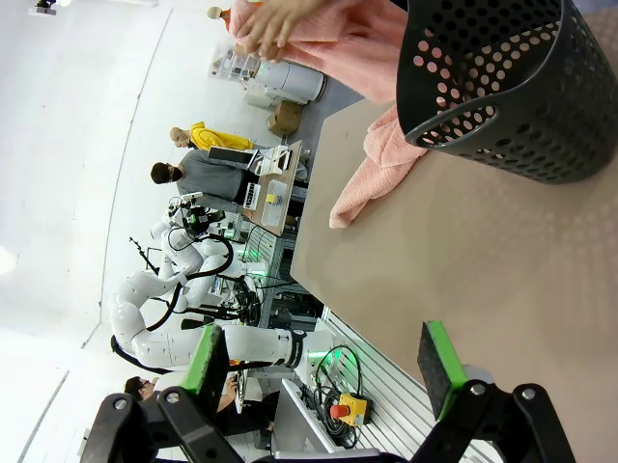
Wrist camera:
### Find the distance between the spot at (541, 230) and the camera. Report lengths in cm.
37.9 cm

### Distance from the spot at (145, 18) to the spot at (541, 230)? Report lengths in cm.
468.6 cm

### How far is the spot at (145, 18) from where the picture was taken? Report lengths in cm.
338.7 cm

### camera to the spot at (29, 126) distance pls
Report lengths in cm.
310.4 cm

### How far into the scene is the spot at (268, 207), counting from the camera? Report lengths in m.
2.360 m

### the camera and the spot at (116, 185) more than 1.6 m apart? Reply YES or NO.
YES

